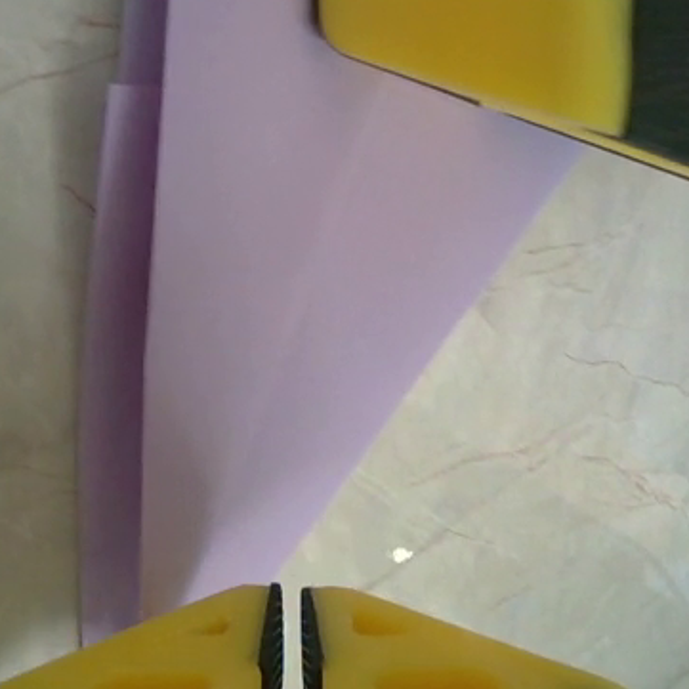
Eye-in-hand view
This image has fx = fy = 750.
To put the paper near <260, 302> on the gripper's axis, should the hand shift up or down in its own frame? up
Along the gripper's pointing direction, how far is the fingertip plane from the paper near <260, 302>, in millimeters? 27
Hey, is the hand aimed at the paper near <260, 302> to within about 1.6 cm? No.
